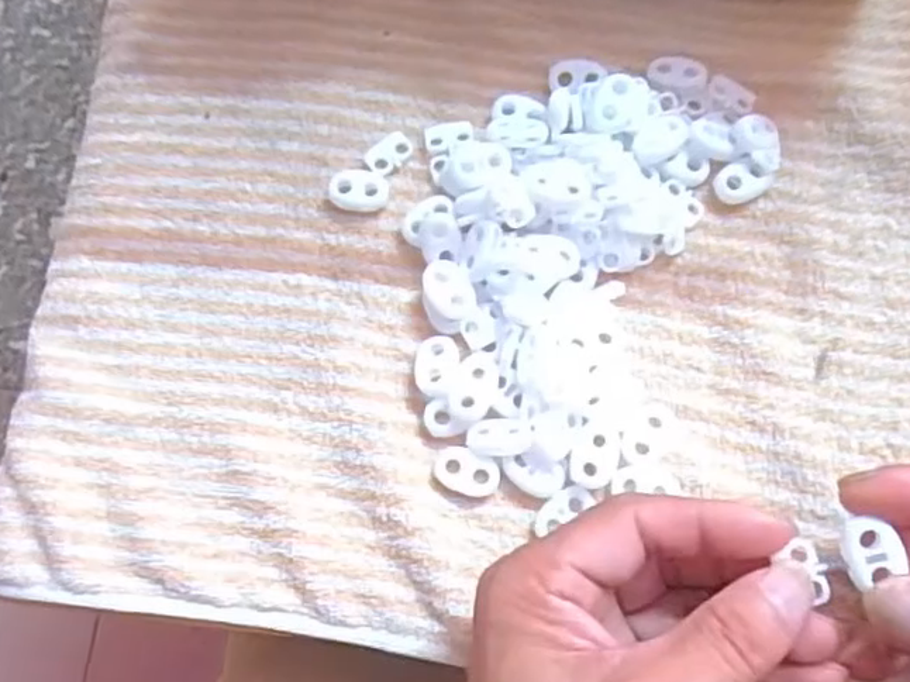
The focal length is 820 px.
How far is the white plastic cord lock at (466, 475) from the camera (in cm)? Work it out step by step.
Edge pixels: (435, 459), (498, 487)
Real span ≈ 2.4 cm
Apparent span = √((498 − 435)² + (487 − 459)²) = 69 px
Depth = focal length × real span ÷ apparent span = 820 × 2.4 ÷ 69 = 28.5 cm
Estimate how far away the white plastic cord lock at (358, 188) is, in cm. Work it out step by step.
Edge pixels: (326, 191), (390, 191)
Real span ≈ 2.4 cm
Apparent span = 390 − 326 = 64 px
Depth = focal length × real span ÷ apparent span = 820 × 2.4 ÷ 64 = 30.8 cm
